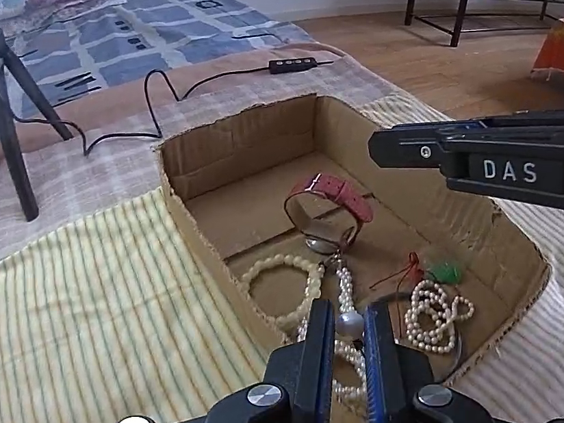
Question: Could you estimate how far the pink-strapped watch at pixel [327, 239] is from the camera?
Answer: The pink-strapped watch at pixel [327, 239] sits about 31.1 cm away.

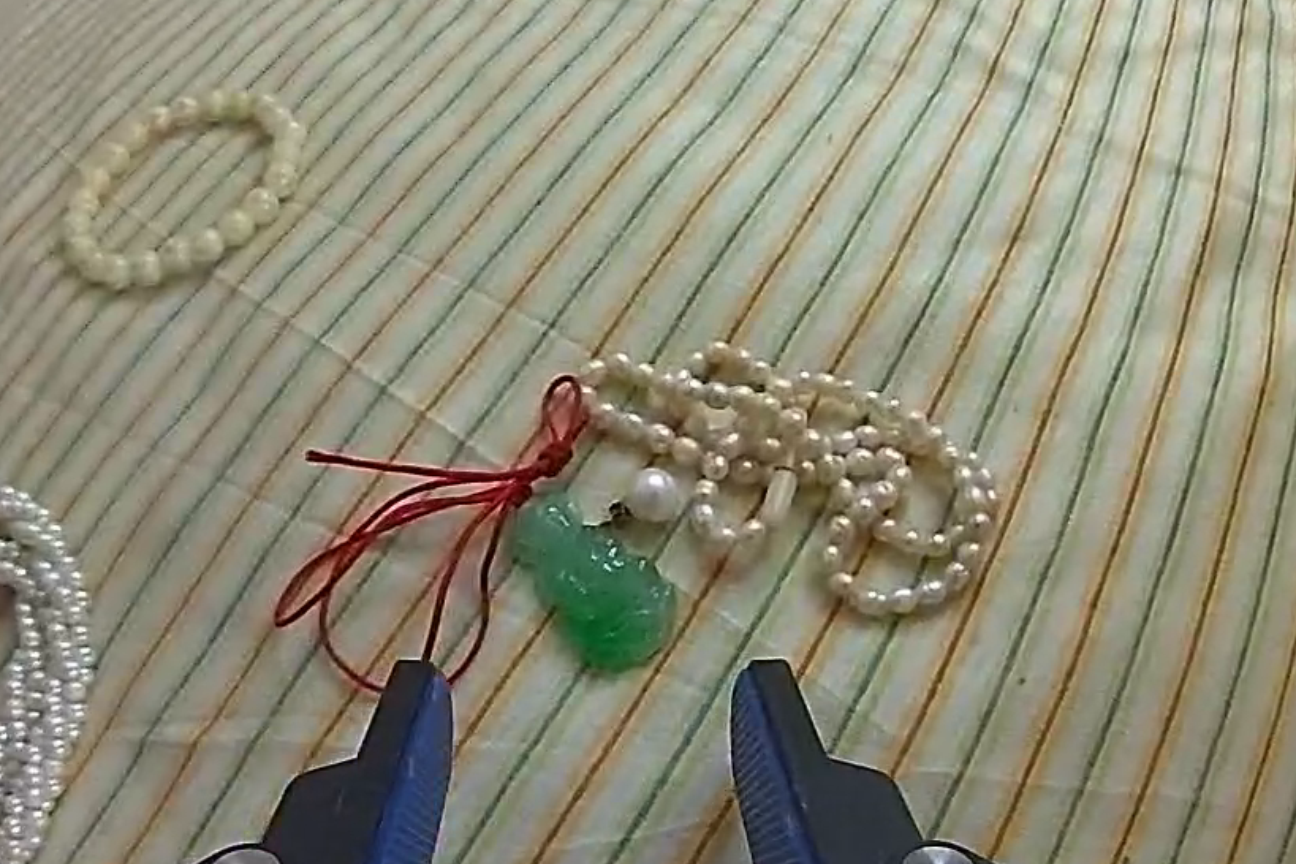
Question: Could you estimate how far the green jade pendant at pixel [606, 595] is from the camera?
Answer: The green jade pendant at pixel [606, 595] sits about 14.3 cm away.

